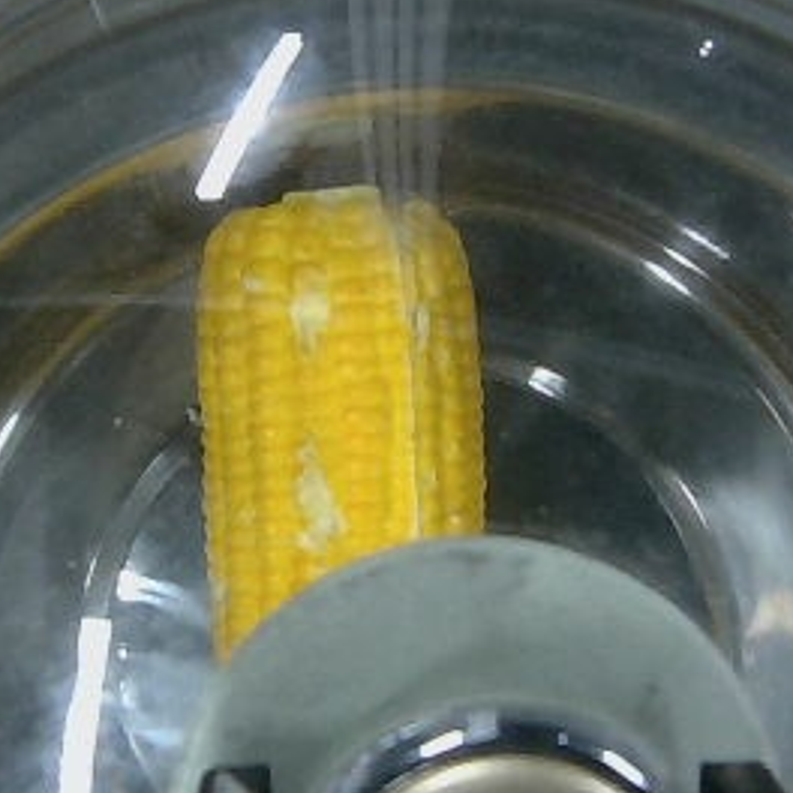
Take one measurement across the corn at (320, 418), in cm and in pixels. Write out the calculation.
Physical size: about 4.9 cm
Edge pixels: (202, 427), (480, 408)
Apparent size = sqrt((480 - 202)^2 + (427 - 408)^2) = 279 px
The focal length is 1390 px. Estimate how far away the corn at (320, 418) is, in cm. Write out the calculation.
Depth = focal length * physical size / apparent size = 1390 * 4.9 / 279 = 24.4 cm
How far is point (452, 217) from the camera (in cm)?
24.6
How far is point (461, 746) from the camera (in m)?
0.134
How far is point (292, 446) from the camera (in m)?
0.231
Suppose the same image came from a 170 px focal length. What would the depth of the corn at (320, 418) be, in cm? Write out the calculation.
Depth = focal length * physical size / apparent size = 170 * 4.9 / 279 = 3.0 cm
